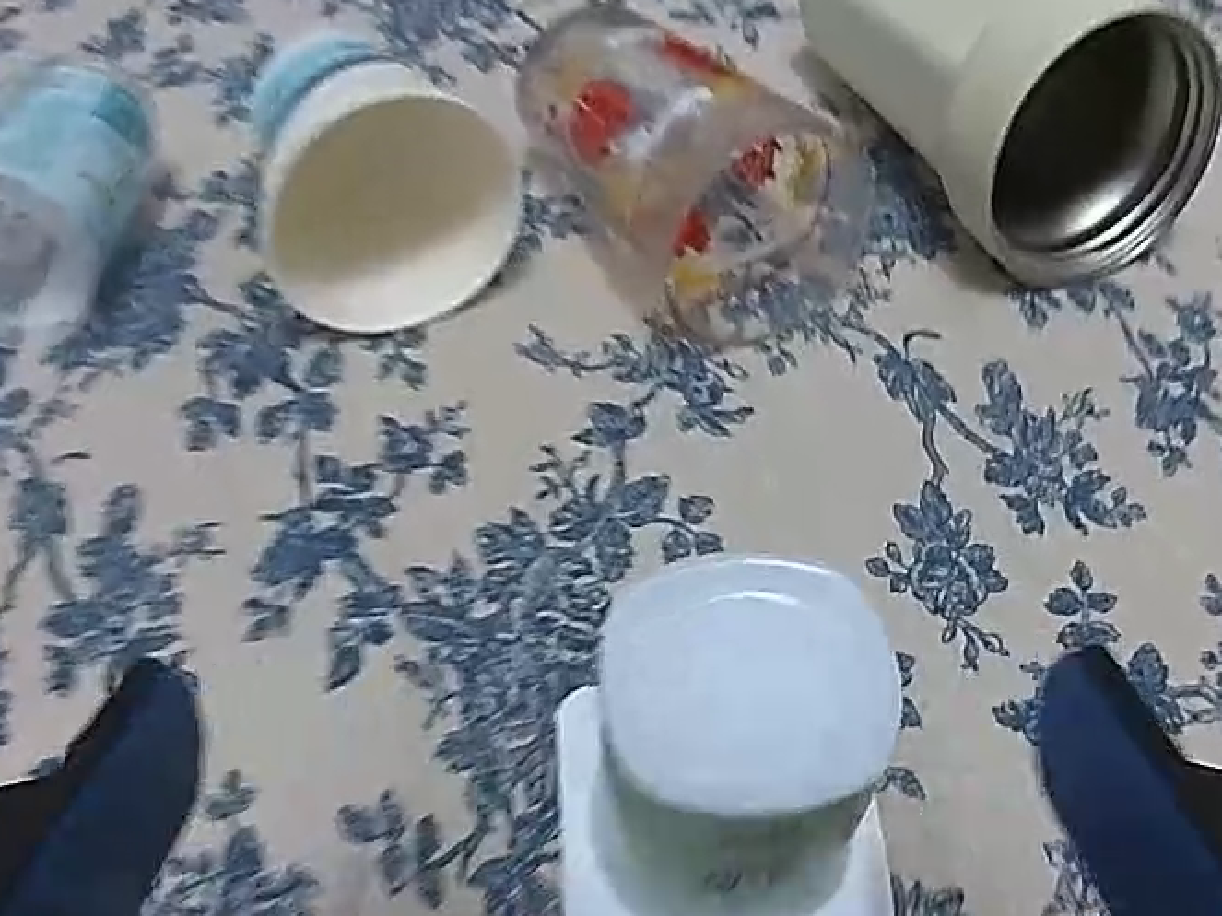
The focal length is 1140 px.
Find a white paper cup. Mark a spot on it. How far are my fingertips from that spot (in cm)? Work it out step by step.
Where the fingertips would meet: pixel (622, 650), depth ≈ 13.1 cm
White paper cup: pixel (384, 188), depth ≈ 29.1 cm
Ahead = object depth − fingertip depth = 29.1 − 13.1 = 16.0 cm
Right of the fingertips ≈ -6.3 cm
Down from the fingertips ≈ -7.8 cm
Distance = √(ahead² + right² + down²) = √(16.0² + (-6.3)² + (-7.8)²) = 18.9 cm
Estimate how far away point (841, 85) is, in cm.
40.8
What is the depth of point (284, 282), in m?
0.288
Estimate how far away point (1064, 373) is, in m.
0.301
